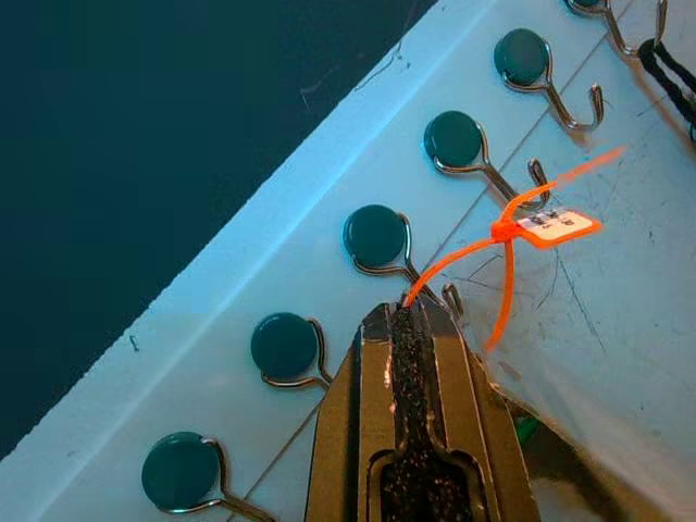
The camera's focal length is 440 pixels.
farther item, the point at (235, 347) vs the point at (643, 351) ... the point at (643, 351)
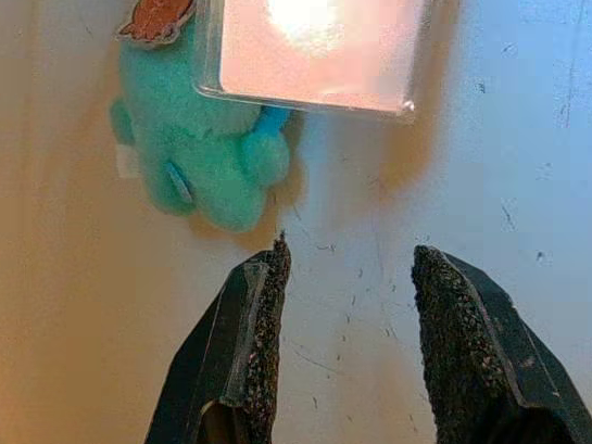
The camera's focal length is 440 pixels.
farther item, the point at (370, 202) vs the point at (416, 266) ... the point at (370, 202)
